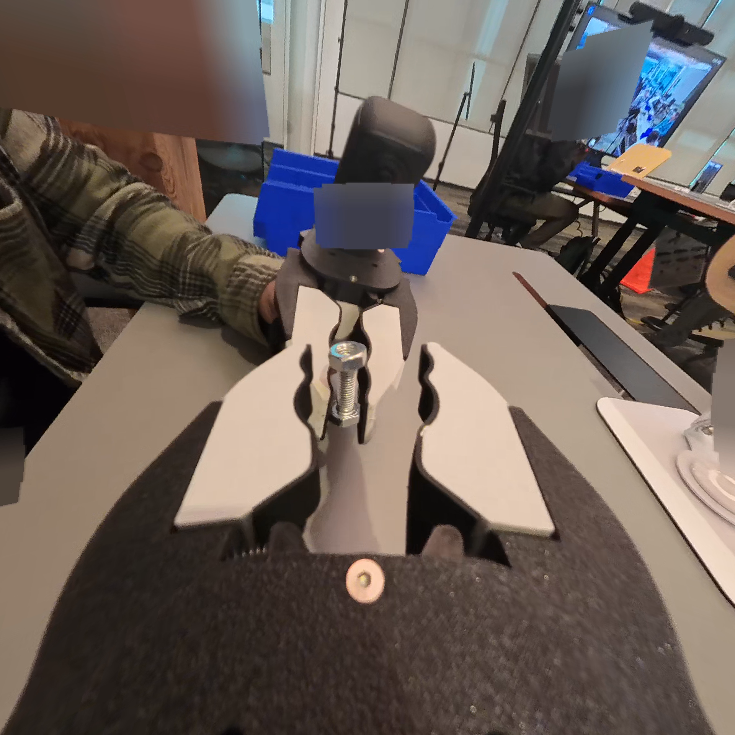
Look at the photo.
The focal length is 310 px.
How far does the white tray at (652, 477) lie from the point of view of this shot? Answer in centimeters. 30.5 centimeters
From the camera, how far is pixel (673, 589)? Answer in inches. 9.1 inches
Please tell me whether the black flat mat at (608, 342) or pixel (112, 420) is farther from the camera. the black flat mat at (608, 342)
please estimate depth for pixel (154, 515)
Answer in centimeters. 6.2 centimeters
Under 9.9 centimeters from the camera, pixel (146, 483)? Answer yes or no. yes
